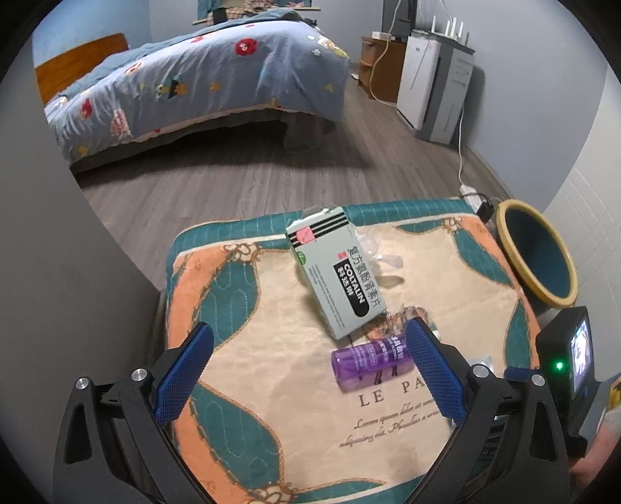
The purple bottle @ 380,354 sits 21.3 centimetres from the camera.
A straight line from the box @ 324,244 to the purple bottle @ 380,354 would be 12.5 centimetres long.
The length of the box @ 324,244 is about 12.9 centimetres.
